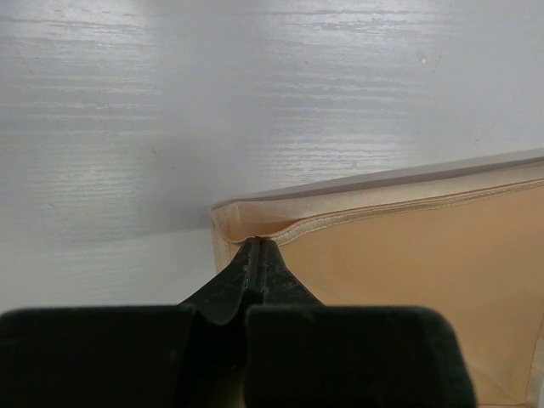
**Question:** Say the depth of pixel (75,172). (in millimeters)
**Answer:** 135 mm

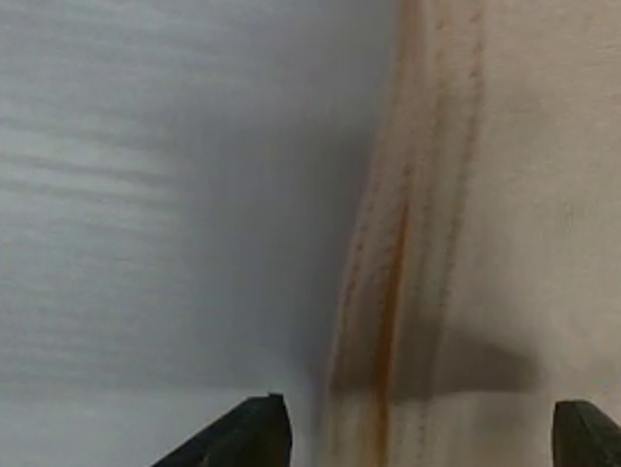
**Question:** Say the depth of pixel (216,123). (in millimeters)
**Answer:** 143 mm

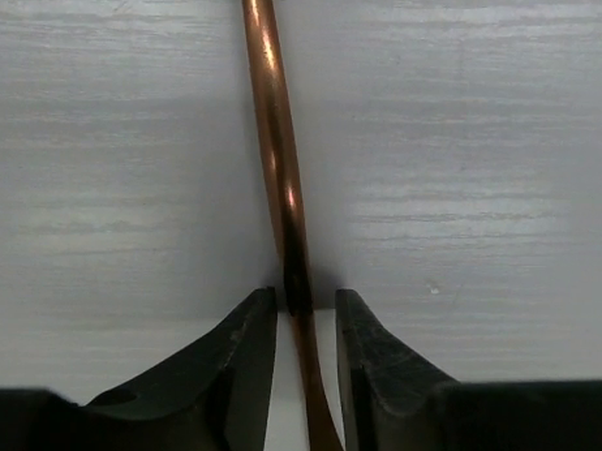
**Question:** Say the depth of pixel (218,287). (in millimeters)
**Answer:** 148 mm

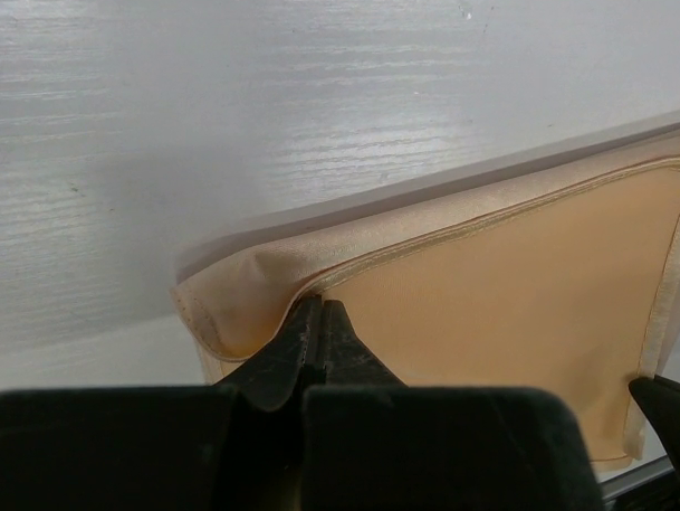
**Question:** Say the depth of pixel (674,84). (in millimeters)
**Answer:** 171 mm

